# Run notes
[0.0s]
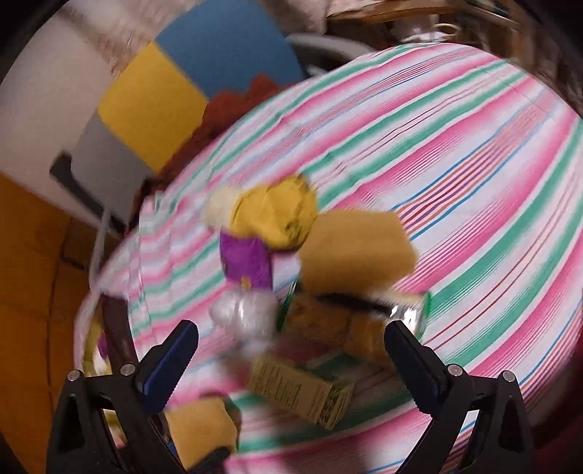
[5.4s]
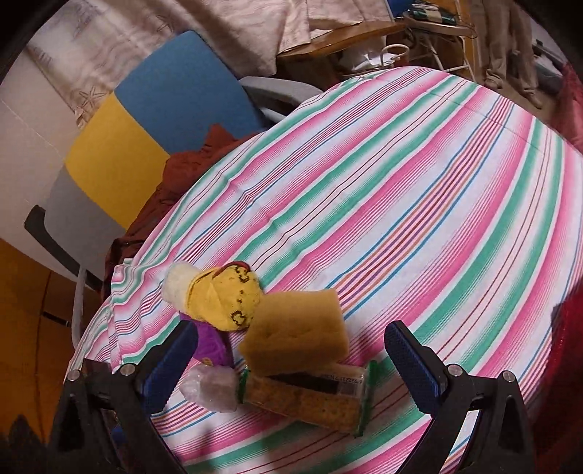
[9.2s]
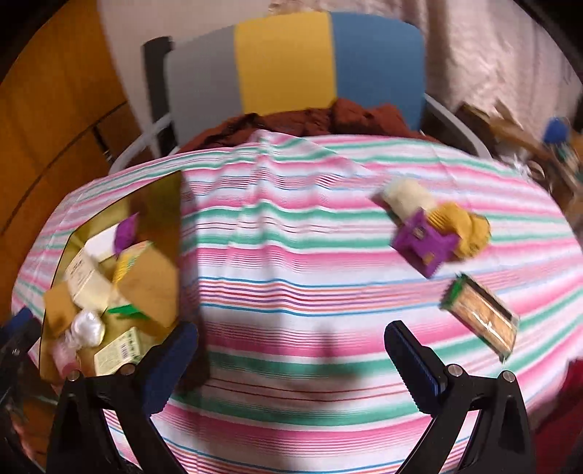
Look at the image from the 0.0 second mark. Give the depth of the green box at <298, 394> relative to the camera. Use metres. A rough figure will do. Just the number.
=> 0.12
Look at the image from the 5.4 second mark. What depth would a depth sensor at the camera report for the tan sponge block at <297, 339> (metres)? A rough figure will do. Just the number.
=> 0.13
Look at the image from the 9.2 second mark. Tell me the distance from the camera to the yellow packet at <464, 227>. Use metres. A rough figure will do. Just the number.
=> 0.18
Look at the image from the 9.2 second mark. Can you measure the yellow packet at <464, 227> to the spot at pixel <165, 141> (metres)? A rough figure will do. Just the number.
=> 1.28
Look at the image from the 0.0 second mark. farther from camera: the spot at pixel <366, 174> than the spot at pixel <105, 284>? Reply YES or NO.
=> NO.
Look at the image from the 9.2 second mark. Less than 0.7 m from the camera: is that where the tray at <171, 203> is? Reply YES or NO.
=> YES.
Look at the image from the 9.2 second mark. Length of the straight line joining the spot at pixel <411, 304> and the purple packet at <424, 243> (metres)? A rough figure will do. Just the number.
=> 0.06
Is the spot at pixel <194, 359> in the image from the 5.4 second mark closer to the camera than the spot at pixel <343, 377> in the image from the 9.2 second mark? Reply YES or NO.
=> NO.
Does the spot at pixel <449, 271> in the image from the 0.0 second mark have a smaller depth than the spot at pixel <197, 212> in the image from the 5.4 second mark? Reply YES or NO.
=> YES.
